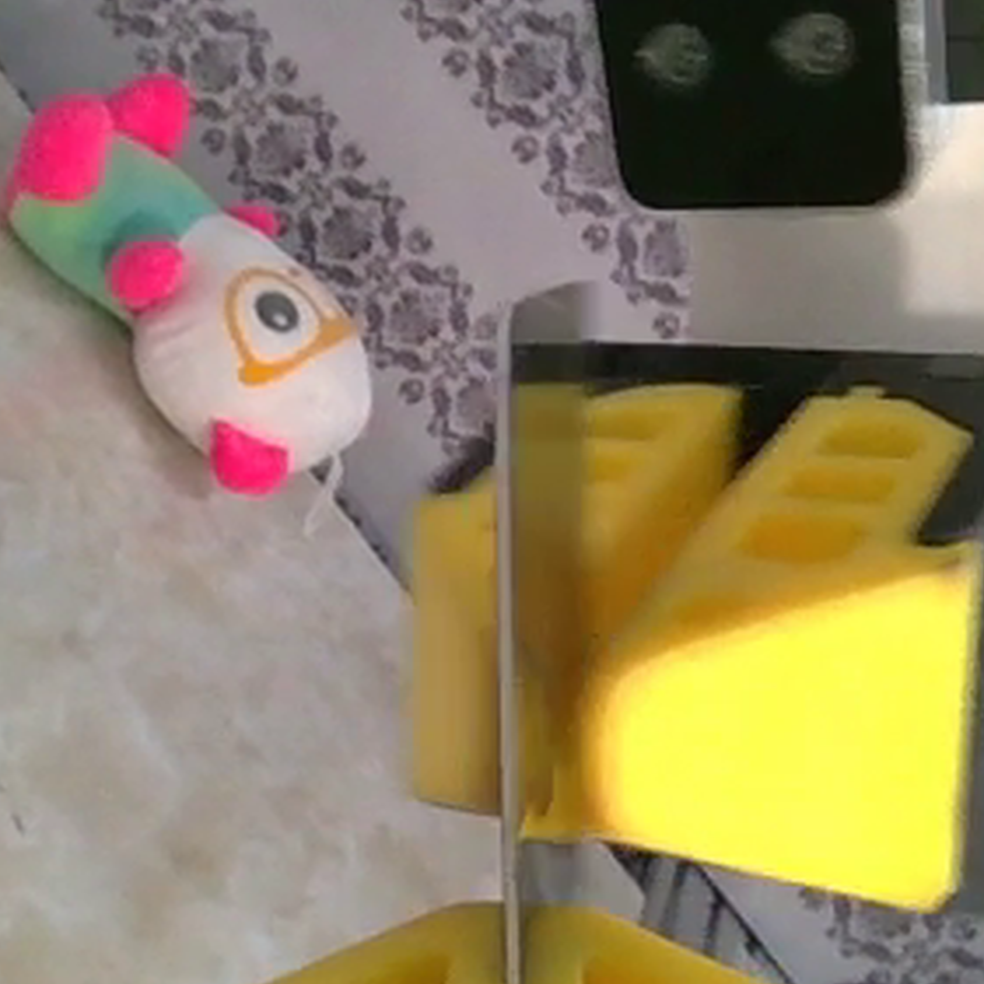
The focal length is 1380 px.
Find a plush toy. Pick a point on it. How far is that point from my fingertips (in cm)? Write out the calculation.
Where the fingertips would meet: at (514, 980), depth ≈ 9.4 cm
Plush toy: at (250, 351), depth ≈ 57.9 cm
Ahead = object depth − fingertip depth = 57.9 − 9.4 = 48.5 cm
Right of the fingertips ≈ -10.6 cm
Down from the fingertips ≈ -8.7 cm
Straight-line distance = √(ahead² + right² + down²) = √(48.5² + (-10.6)² + (-8.7)²) = 50.4 cm
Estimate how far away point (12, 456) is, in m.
0.505
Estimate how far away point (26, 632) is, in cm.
44.9
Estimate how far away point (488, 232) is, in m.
0.732
